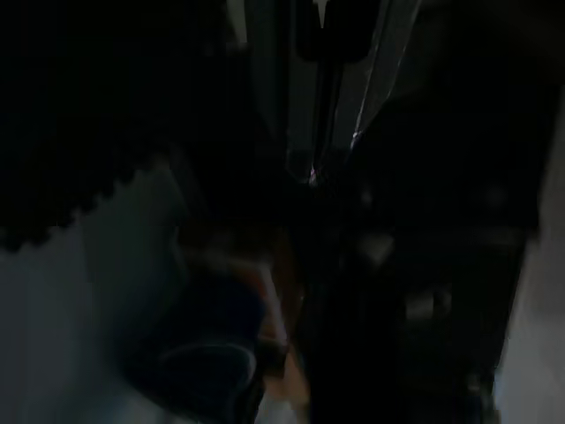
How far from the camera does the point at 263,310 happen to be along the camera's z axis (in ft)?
2.868

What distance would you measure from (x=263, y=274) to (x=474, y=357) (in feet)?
2.865

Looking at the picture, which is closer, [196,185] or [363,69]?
[363,69]

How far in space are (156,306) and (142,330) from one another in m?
0.066

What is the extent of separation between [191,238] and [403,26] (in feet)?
2.793

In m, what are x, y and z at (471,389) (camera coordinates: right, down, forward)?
(0.590, 0.540, 1.078)

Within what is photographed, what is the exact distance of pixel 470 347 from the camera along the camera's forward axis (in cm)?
117.9

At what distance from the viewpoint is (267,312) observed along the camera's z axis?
2.895 feet

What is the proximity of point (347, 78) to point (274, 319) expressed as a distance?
34.38 inches

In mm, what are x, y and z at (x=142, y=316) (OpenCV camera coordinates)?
(-343, 242, 845)

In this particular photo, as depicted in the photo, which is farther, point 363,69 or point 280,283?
point 280,283

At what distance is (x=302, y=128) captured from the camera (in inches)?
3.25

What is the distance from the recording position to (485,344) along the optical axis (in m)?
1.142

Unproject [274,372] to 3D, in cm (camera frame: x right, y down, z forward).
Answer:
(-2.6, 43.8, 98.2)

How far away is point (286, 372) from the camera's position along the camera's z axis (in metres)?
1.008

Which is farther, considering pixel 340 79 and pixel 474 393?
pixel 474 393

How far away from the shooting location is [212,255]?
851 millimetres

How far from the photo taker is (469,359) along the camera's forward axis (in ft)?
3.979

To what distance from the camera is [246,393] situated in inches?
34.94

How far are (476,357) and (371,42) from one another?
1.404m

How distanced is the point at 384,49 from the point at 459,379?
132.8 centimetres
